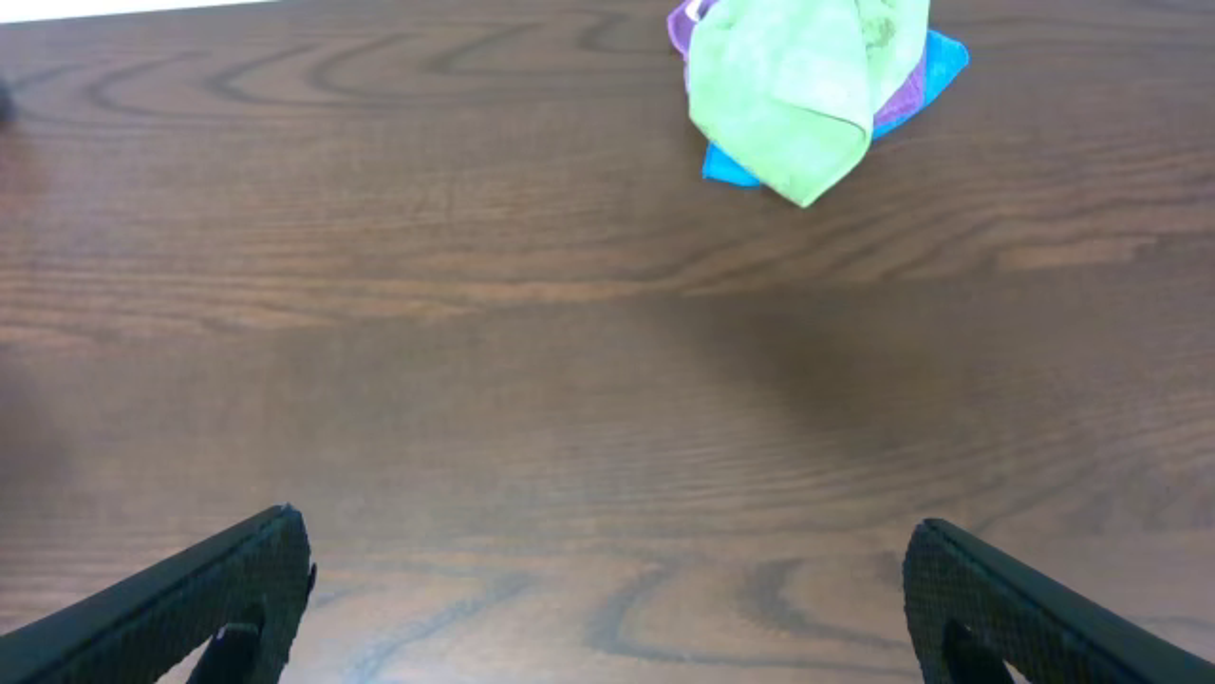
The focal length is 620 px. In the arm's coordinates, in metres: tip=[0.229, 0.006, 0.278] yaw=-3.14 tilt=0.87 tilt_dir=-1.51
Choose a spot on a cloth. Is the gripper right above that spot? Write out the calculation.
Cloth: at (794, 59)
Going straight down, the gripper lands at: (636, 612)
Offset right in the picture ~ 0.119 m
Offset up in the picture ~ 0.362 m
Picture right, in the arm's axes = (cos(yaw), sin(yaw)) = (cos(-3.14), sin(-3.14)) = (-1.000, -0.002)
Picture up, in the arm's axes = (-sin(yaw), cos(yaw)) = (0.002, -1.000)
Move = offset right * picture right + offset up * picture up = 0.119 * (-1.000, -0.002) + 0.362 * (0.002, -1.000) = (-0.118, -0.362) m
New position = tip + move = (0.229, 0.006) + (-0.118, -0.362) = (0.111, -0.356) m
Length of the move = sqrt((-0.118)**2 + (-0.362)**2) = 0.381 m
Lined up (within 0.02 m)? 0.381 >= 0.02, so no
